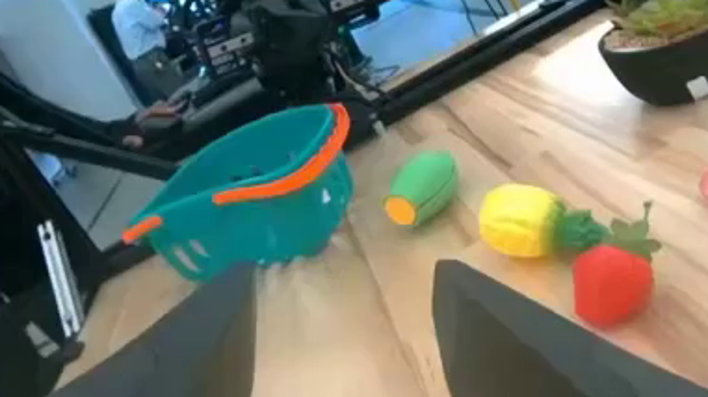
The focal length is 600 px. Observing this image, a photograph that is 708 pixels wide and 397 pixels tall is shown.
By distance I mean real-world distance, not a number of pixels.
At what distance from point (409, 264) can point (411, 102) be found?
0.342 meters

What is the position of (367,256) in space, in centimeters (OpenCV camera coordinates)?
(1.0, 4.9, 51.1)

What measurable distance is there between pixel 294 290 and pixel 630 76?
32.0cm

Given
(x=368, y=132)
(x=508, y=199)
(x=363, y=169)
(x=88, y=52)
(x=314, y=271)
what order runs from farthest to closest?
(x=88, y=52) → (x=368, y=132) → (x=363, y=169) → (x=314, y=271) → (x=508, y=199)

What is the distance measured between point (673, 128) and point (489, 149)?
0.510ft

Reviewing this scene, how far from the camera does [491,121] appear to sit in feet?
2.058

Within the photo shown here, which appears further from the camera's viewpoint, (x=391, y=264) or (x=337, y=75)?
(x=337, y=75)

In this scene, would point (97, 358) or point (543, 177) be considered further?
point (97, 358)

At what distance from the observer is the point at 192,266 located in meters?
0.544

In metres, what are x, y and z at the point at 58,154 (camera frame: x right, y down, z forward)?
(-0.360, -0.053, 0.703)

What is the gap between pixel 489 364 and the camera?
0.087 m

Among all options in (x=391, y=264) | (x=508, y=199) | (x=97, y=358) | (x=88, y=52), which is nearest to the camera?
(x=508, y=199)

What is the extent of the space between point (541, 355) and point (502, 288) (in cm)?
2.3

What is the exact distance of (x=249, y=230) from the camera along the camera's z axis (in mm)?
512

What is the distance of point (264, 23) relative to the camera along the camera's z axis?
0.553 meters

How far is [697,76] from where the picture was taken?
1.522ft

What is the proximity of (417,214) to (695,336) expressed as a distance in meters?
0.218

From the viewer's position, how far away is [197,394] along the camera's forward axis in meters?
0.062

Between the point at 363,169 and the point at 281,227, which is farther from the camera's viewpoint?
the point at 363,169

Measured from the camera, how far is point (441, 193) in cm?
49.8

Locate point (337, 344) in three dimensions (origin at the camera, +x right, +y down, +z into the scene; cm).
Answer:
(-1.3, 10.2, 42.7)

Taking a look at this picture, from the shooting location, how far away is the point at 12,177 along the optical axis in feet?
2.278

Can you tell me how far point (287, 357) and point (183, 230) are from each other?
15.2cm
